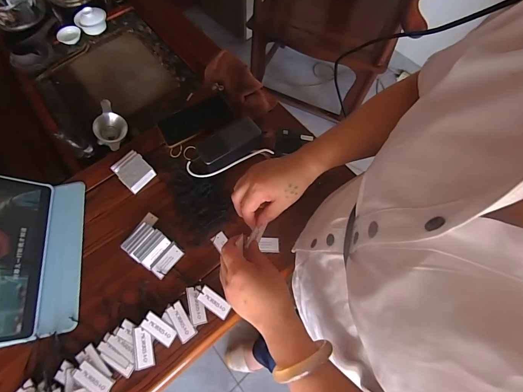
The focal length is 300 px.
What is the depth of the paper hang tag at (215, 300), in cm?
49.0
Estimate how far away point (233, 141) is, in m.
0.584
